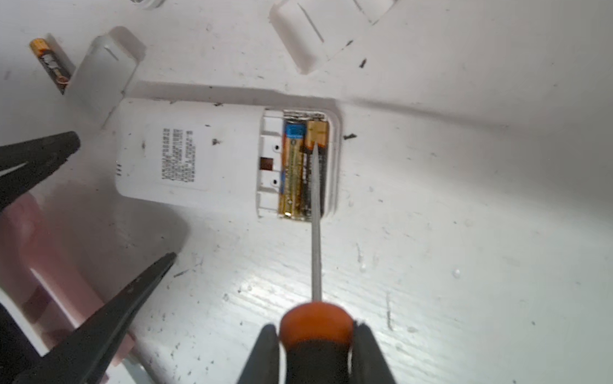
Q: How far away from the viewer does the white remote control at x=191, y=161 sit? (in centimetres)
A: I'd say 19.3 cm.
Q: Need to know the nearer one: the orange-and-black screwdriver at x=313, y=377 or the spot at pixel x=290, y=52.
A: That would be the orange-and-black screwdriver at x=313, y=377.
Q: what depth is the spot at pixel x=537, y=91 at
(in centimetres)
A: Roughly 14.8 cm from the viewpoint.
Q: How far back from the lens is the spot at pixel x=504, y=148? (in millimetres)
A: 156 mm or so.
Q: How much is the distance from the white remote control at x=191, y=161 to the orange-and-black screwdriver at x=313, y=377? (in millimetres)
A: roughly 138 mm
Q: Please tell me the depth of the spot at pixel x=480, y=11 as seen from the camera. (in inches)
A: Somewhere near 5.9 in.
